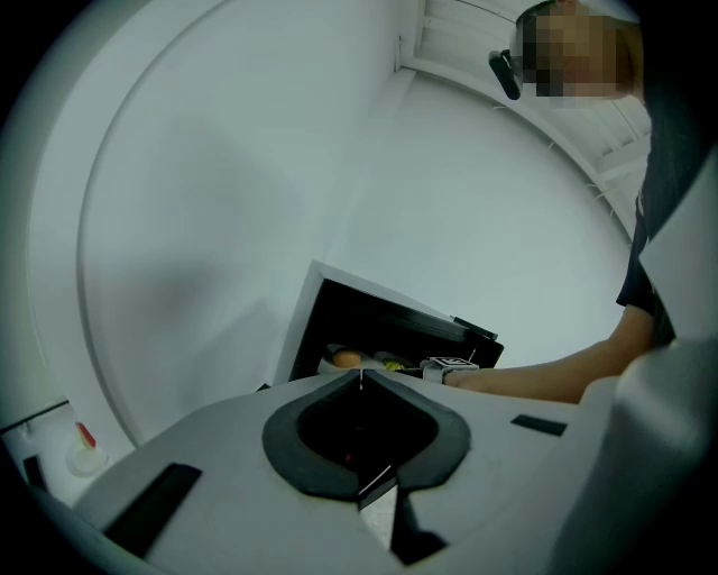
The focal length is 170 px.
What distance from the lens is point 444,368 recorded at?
0.221m

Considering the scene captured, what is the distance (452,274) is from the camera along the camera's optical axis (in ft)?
2.943

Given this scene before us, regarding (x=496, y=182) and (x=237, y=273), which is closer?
(x=237, y=273)

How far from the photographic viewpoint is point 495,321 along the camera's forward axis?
0.890 m

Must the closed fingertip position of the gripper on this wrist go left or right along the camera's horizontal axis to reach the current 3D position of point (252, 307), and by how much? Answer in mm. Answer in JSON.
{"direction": "left", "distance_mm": 439}

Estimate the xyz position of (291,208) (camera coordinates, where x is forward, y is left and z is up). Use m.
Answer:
(0.631, 0.281, 0.322)

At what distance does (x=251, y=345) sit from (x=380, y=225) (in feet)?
2.947

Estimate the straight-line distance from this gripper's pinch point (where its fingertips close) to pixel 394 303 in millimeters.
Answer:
137

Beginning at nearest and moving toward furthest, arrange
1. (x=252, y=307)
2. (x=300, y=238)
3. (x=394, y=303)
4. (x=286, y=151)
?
1. (x=394, y=303)
2. (x=286, y=151)
3. (x=252, y=307)
4. (x=300, y=238)

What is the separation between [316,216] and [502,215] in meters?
1.120

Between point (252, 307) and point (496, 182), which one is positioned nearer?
point (252, 307)

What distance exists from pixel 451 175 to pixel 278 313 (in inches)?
50.21

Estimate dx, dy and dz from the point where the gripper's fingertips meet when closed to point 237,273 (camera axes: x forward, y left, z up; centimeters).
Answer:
(37.9, 41.2, 9.7)

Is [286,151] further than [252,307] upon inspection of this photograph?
No

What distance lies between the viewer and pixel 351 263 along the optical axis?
946 mm

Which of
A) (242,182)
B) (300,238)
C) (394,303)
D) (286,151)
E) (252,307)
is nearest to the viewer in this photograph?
(394,303)

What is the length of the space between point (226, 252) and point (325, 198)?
0.623 meters

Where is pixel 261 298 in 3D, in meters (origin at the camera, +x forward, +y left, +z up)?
(0.659, 0.413, -0.049)

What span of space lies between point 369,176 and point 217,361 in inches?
45.57

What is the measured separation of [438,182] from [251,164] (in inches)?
37.31

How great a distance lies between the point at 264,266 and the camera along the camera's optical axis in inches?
24.07

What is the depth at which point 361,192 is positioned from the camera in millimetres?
903

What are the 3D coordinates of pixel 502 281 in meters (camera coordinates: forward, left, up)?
(0.867, -0.879, 0.033)

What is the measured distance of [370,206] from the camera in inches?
35.71

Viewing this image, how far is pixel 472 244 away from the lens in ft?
2.848

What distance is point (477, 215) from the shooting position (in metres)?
0.848
